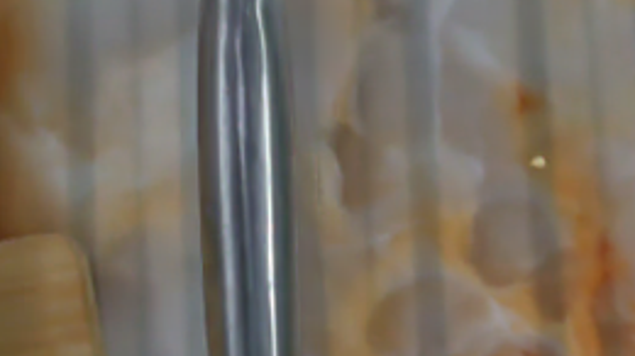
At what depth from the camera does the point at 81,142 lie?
38.9 centimetres

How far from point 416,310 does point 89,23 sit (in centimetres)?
15.5

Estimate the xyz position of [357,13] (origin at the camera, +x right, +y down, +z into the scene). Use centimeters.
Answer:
(1.4, -5.9, 39.1)

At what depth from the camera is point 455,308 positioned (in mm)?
380

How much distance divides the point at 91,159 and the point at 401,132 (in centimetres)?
11.0

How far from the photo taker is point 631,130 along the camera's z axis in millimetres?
384

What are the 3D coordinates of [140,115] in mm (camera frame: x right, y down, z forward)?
(-63, -22, 390)

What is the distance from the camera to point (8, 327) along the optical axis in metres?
0.366

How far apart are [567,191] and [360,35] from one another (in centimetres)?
9.0

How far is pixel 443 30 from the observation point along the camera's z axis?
389mm

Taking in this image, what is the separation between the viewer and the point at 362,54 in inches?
15.33

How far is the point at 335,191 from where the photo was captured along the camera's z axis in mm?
385

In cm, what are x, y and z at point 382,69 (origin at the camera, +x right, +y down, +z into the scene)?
(2.3, -3.8, 38.9)

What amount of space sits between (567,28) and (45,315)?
205 mm

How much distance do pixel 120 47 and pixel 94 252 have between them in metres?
0.074

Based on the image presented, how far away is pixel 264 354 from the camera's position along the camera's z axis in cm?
15.0

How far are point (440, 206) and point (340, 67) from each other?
60 millimetres

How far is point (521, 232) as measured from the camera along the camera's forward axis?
0.382m
